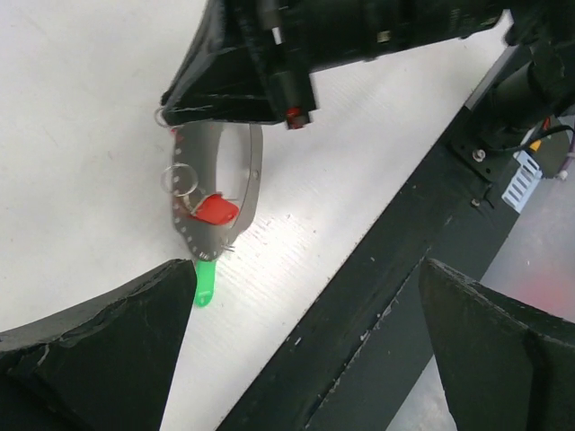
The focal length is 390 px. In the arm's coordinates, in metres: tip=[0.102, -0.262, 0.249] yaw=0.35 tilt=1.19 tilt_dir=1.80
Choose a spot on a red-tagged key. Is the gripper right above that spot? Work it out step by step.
Red-tagged key: pixel (217, 211)
Going straight down, the gripper lands at: (236, 306)
Error right in the image ≈ -0.026 m
Error up in the image ≈ 0.063 m
Image right, in the arm's axes = (cos(yaw), sin(yaw)) = (cos(0.35), sin(0.35)) = (0.939, 0.343)
Image up, in the arm's axes = (-sin(yaw), cos(yaw)) = (-0.343, 0.939)
Move = error right · image right + error up · image up = -0.026 · (0.939, 0.343) + 0.063 · (-0.343, 0.939) = (-0.046, 0.050) m
Goal = tip + move = (0.102, -0.262) + (-0.046, 0.050) = (0.056, -0.212) m
Distance to move = √((-0.046)² + 0.050²) = 0.068 m
Lined up (within 0.02 m)? 0.068 ≥ 0.02, so no
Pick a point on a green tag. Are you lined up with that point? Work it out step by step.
Green tag: pixel (209, 276)
Going straight down, the gripper lands at: (236, 306)
Error right in the image ≈ -0.025 m
Error up in the image ≈ 0.024 m
Image right, in the arm's axes = (cos(yaw), sin(yaw)) = (cos(0.35), sin(0.35)) = (0.939, 0.343)
Image up, in the arm's axes = (-sin(yaw), cos(yaw)) = (-0.343, 0.939)
Move = error right · image right + error up · image up = -0.025 · (0.939, 0.343) + 0.024 · (-0.343, 0.939) = (-0.032, 0.014) m
Goal = tip + move = (0.102, -0.262) + (-0.032, 0.014) = (0.070, -0.248) m
Distance to move = √((-0.032)² + 0.014²) = 0.035 m
Lined up (within 0.02 m)? 0.035 ≥ 0.02, so no
